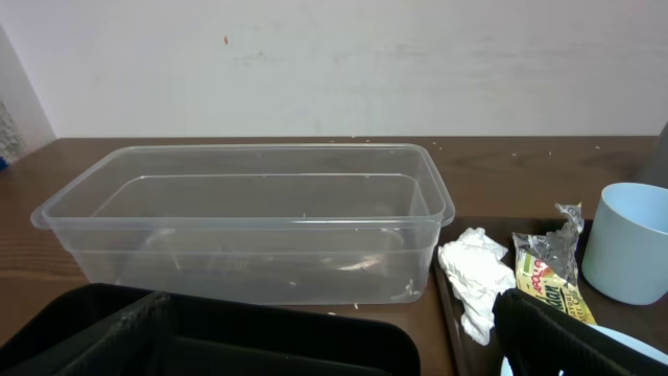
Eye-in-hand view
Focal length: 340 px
Question for the scene: gripper goes 9 cm ahead in its facing direction — is the light blue cup at (624, 262) still beyond it?
Yes
What's the horizontal offset of the light blue cup at (624, 262) from the tool tip in this view (centimetres)?
Something like 22.9 cm right.
What lateral offset separates the brown serving tray at (637, 320) from the gripper's fingertips (centimetres)?
About 24.6 cm right.
How far does the hand have to reach forward to get level with the brown serving tray at (637, 320) (centimetres)?
Roughly 12.9 cm ahead of the tips.
